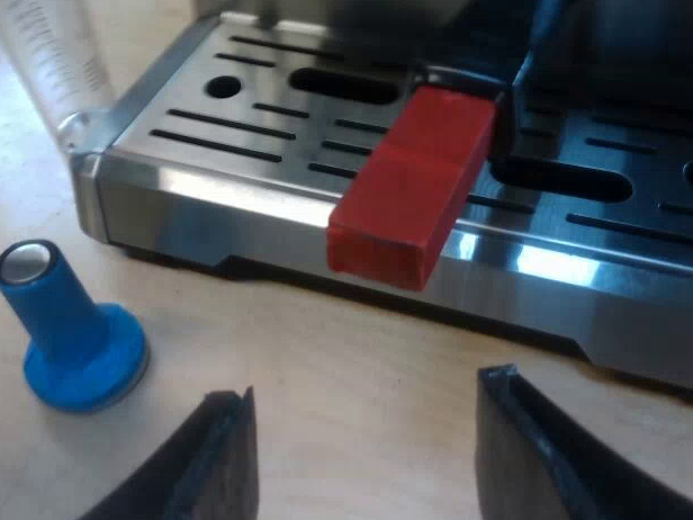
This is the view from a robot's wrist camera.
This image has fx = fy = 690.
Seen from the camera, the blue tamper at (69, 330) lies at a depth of 0.27 m.
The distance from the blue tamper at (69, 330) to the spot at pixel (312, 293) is 0.11 m.
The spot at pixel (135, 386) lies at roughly 0.30 m from the camera.
